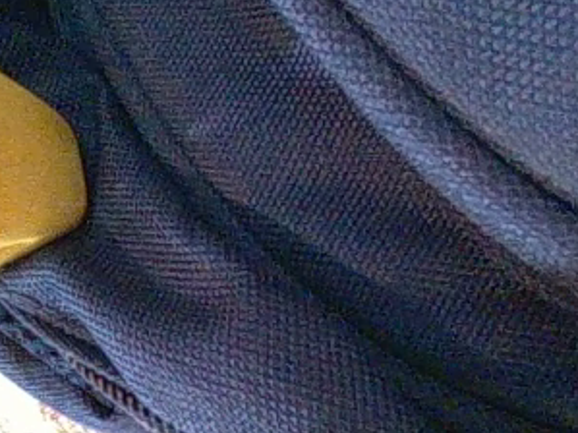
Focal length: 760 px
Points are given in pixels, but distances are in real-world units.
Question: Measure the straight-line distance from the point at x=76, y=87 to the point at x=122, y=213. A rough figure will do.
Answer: Approximately 2 cm.

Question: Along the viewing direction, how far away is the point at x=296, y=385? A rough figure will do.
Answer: Close to 8 cm.

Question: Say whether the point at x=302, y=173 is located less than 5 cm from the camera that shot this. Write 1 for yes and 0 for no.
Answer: 0

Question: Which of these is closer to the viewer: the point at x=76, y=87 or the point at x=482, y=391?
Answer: The point at x=482, y=391 is nearer the lens.

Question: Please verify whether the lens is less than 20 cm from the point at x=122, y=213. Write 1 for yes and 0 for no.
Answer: 1

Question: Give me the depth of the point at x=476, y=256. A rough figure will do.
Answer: About 8 cm.

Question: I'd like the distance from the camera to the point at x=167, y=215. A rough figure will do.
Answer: Maybe 10 cm.

